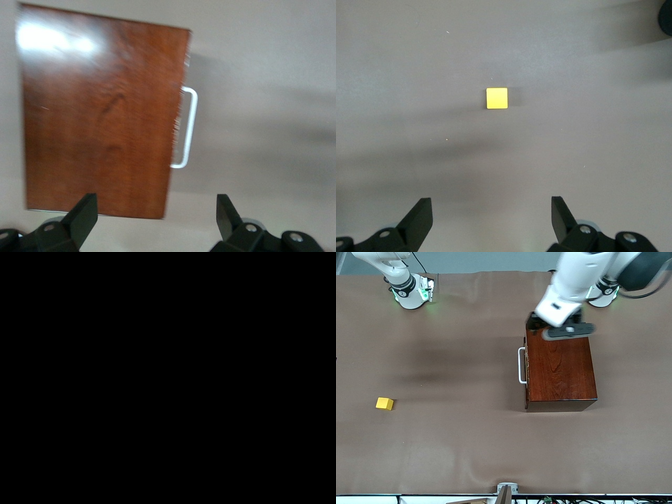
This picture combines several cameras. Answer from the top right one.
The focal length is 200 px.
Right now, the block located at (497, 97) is 0.346 metres from the gripper tips.
